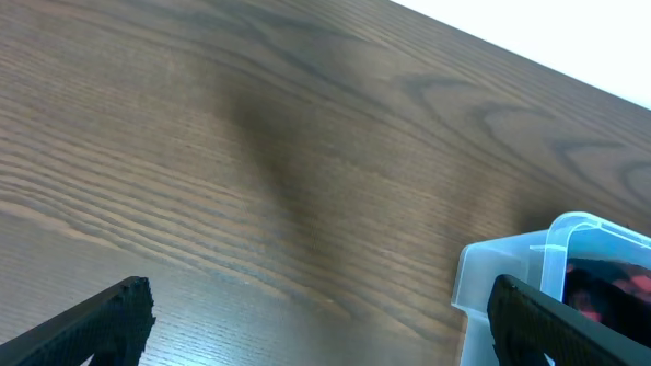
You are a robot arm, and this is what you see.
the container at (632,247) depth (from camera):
256 millimetres
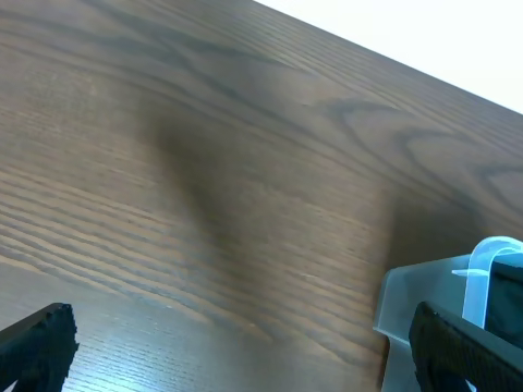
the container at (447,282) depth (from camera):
268 millimetres
